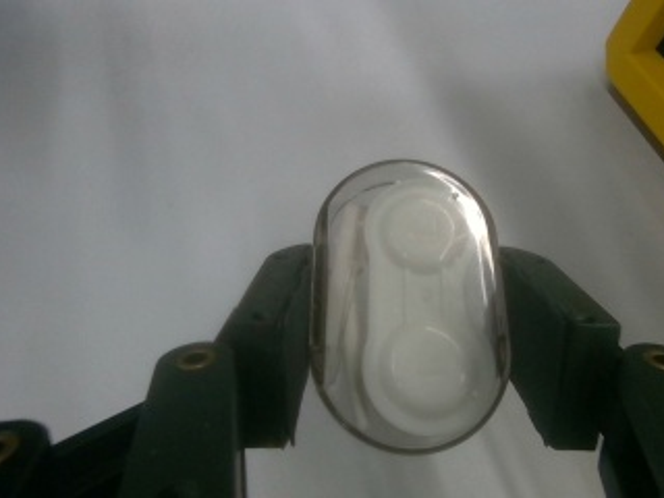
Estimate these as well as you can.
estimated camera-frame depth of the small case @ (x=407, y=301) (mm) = 76
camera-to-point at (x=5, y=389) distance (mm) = 149
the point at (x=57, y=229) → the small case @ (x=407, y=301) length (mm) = 153
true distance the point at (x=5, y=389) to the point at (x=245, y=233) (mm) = 90
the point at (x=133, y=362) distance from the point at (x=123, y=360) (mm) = 3
